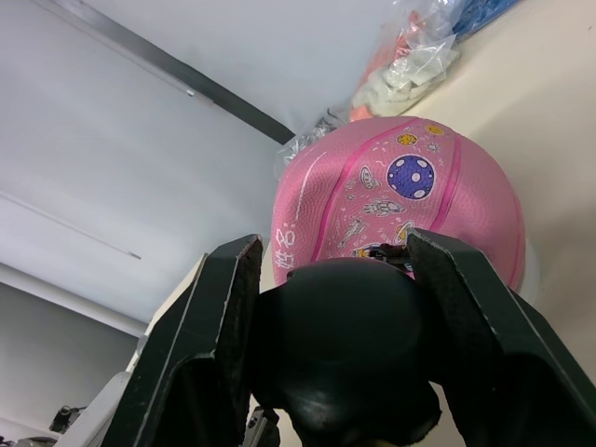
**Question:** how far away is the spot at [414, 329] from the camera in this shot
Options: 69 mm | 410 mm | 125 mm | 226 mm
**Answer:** 69 mm

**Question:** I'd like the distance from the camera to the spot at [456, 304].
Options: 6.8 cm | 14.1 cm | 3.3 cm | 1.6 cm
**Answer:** 6.8 cm

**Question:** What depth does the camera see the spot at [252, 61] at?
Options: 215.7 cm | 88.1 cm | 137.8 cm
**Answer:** 88.1 cm

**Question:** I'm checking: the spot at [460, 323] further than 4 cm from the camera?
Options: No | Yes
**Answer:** Yes

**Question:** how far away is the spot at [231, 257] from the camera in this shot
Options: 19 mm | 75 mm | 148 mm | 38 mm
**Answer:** 75 mm

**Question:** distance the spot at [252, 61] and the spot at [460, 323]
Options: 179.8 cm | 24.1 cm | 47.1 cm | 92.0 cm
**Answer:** 92.0 cm

